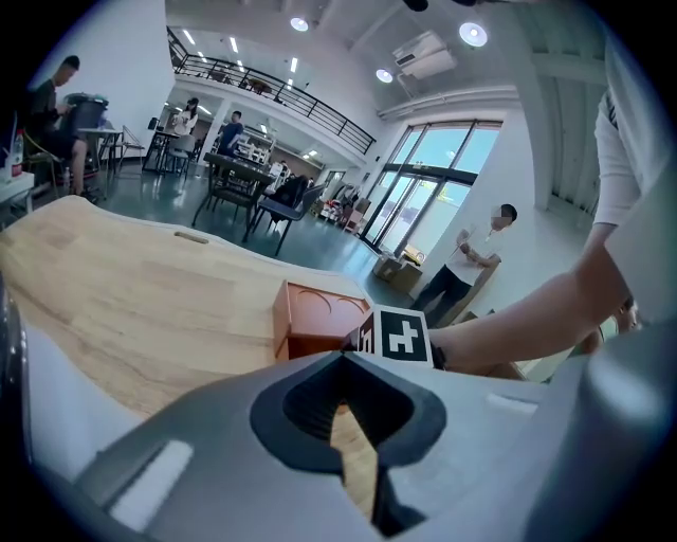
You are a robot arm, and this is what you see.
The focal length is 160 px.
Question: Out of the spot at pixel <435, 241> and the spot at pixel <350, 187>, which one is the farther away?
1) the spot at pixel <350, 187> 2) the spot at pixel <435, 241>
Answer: 1

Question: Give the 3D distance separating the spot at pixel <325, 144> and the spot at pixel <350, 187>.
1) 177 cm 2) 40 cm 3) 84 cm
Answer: 1

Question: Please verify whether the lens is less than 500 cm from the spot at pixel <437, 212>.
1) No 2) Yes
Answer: 2

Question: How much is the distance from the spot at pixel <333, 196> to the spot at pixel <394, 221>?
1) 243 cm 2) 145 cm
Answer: 1

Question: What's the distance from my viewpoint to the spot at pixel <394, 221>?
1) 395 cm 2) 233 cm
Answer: 1

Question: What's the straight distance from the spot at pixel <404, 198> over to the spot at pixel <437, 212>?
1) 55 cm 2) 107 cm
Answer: 2

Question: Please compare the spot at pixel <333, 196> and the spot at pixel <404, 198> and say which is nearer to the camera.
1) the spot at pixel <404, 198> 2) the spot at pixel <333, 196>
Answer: 1

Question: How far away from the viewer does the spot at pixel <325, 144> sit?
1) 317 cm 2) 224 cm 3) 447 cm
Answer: 3

